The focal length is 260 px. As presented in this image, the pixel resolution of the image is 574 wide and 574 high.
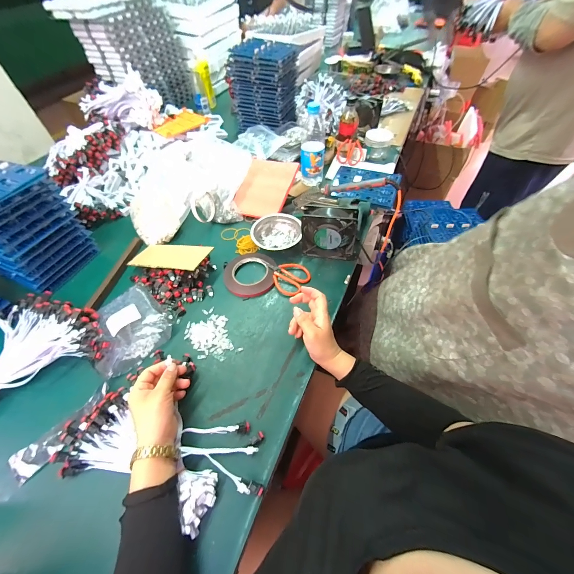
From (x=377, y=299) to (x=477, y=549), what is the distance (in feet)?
2.134

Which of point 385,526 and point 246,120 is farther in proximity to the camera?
point 246,120

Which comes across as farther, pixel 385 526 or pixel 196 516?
pixel 196 516

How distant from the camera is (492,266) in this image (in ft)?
1.349

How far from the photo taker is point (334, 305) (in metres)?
0.562

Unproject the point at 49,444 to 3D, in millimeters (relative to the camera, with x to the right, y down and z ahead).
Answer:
(-385, 255, 431)

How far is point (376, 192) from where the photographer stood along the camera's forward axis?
0.788m

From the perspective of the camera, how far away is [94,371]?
49.4 cm

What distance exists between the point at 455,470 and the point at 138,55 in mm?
1549

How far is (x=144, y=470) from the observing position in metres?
0.340

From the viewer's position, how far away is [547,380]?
1.113 ft

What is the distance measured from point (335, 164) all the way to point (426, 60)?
3.997 feet

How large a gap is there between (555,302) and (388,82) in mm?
1561

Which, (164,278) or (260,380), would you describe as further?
(164,278)

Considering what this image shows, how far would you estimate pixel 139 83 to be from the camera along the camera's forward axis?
2.959 ft

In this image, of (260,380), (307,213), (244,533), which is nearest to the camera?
(244,533)

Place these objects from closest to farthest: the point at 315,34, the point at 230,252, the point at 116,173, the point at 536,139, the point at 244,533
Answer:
the point at 244,533 < the point at 230,252 < the point at 116,173 < the point at 536,139 < the point at 315,34

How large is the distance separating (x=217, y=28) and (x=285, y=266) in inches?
59.05

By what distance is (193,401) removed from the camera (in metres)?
0.462

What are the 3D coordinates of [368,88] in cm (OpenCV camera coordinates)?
(41.4, -100.5, 134.2)

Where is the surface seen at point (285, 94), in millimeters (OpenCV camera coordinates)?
(-7, -723, 995)

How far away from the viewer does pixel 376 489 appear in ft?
0.686

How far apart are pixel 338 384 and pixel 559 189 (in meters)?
0.451
